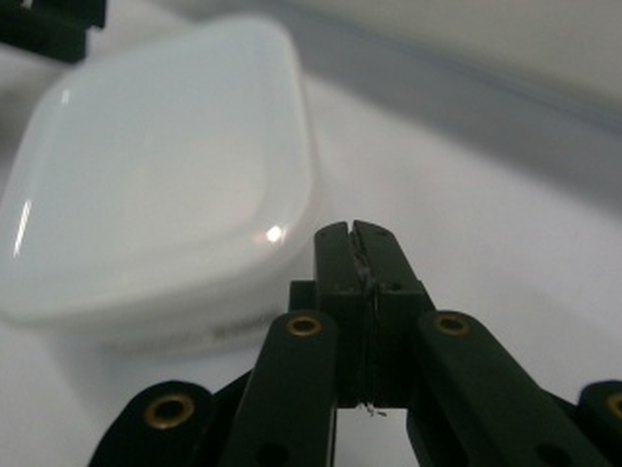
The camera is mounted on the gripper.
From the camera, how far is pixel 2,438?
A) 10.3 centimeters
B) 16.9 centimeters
B
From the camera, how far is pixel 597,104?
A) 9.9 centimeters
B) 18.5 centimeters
B
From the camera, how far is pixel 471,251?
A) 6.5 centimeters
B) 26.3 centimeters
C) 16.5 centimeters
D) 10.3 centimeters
C
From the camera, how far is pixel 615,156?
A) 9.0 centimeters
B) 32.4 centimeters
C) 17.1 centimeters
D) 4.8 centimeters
C
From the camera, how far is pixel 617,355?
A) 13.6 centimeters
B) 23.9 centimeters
A
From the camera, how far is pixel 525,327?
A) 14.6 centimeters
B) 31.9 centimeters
A
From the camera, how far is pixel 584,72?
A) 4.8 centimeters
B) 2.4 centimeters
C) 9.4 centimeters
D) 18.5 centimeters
D
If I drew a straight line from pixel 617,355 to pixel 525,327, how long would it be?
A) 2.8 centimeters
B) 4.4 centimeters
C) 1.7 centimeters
A
